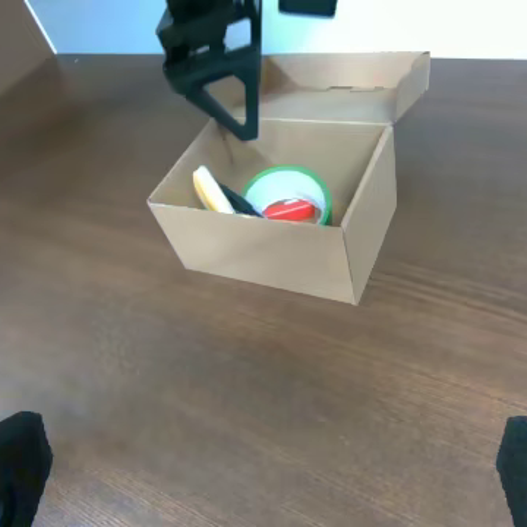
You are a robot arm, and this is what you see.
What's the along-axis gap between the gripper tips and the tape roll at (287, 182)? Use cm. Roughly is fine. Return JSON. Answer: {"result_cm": 39}
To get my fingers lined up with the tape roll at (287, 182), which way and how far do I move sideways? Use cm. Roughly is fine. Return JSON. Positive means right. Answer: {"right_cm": 1}
